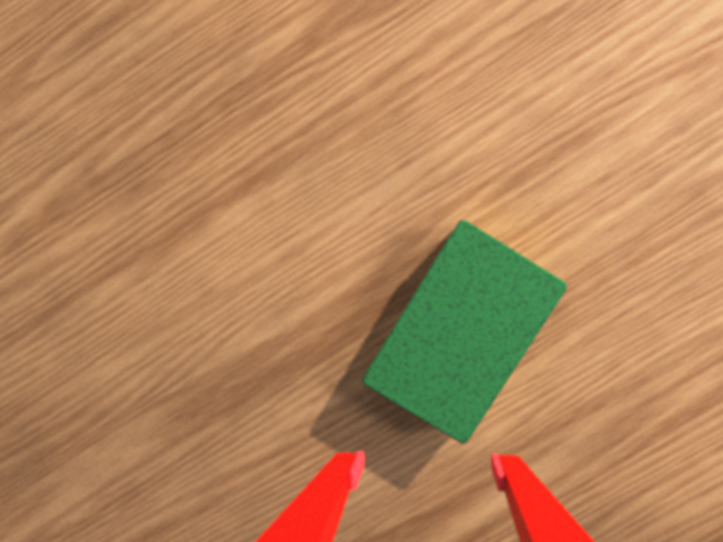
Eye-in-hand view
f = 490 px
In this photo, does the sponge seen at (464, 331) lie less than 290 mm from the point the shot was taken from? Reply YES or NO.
YES

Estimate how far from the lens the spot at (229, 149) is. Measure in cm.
26.9 cm

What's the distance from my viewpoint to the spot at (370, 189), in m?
0.259 m

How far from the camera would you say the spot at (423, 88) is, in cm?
25.4 cm

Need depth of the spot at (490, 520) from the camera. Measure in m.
0.251 m

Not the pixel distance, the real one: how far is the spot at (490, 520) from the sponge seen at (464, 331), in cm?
11.5 cm

